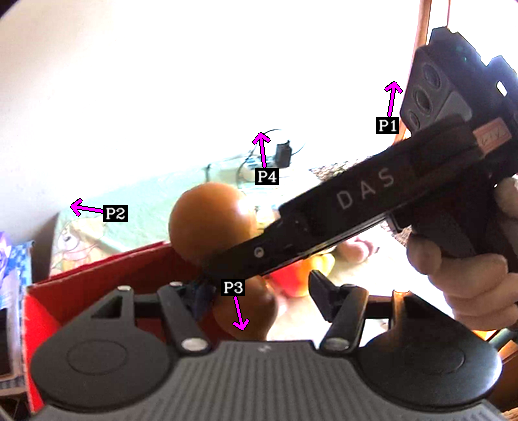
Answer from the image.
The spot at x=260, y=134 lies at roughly 78.1 cm from the camera.
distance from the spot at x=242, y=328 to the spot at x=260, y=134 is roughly 73.9 cm
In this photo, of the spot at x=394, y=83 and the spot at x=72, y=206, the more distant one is the spot at x=394, y=83.
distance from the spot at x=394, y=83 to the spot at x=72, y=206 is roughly 146.8 cm
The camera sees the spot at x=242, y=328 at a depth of 12.3 cm.
